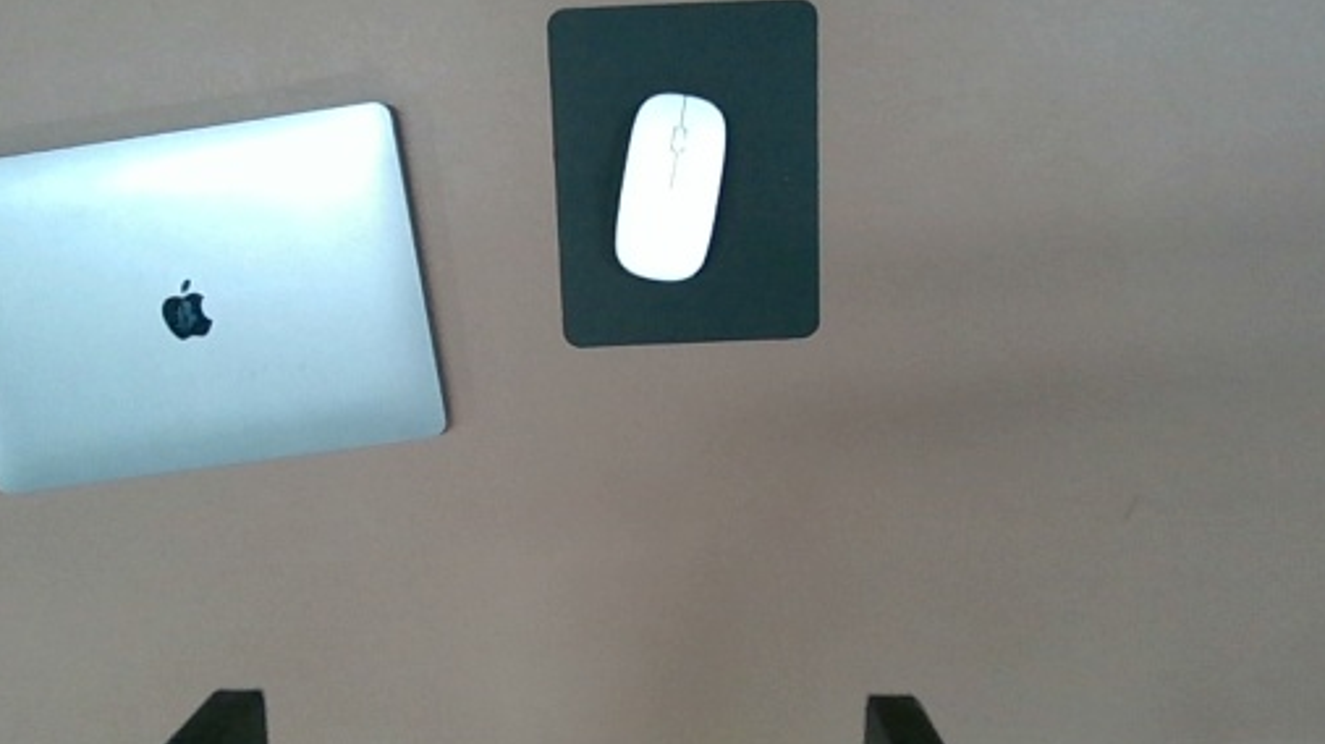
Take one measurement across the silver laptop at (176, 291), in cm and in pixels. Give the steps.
Actual size ≈ 20.9 cm
Edges: (153, 137), (202, 464)
Size in pixels = sqrt((202 - 153)^2 + (464 - 137)^2) = 331 px
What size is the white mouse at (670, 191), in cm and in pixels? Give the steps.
Actual size ≈ 11.2 cm
Edges: (656, 278), (686, 94)
Size in pixels = sqrt((686 - 656)^2 + (278 - 94)^2) = 186 px
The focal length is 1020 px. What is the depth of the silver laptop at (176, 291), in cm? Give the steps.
Distance from the camera = focal length * actual size / size in pixels = 1020 * 20.9 / 331 = 64.4 cm
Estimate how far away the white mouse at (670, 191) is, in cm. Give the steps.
Distance from the camera = focal length * actual size / size in pixels = 1020 * 11.2 / 186 = 61.4 cm
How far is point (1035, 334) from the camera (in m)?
0.66
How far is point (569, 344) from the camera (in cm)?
65.6
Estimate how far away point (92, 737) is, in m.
0.71
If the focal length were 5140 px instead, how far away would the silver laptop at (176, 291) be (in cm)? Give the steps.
Distance from the camera = focal length * actual size / size in pixels = 5140 * 20.9 / 331 = 324.5 cm
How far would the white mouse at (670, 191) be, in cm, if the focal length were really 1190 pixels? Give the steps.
Distance from the camera = focal length * actual size / size in pixels = 1190 * 11.2 / 186 = 71.7 cm
